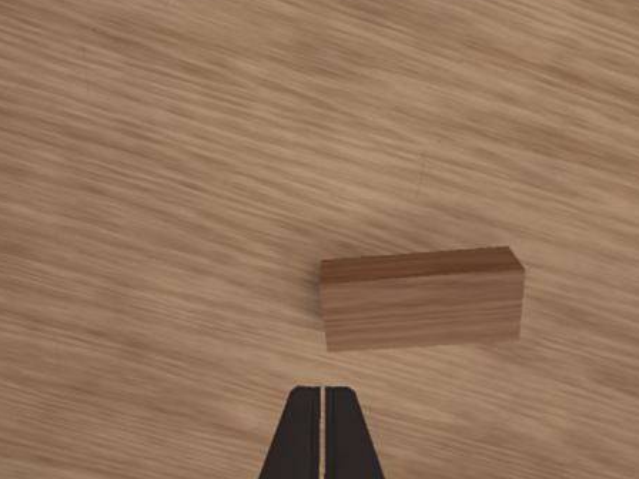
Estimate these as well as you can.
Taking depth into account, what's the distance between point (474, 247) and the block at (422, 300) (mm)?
46 millimeters
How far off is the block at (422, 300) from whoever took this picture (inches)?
10.4 inches
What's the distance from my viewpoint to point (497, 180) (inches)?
10.5 inches
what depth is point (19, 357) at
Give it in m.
0.324 meters
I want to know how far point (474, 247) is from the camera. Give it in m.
0.283 meters
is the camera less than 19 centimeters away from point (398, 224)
No
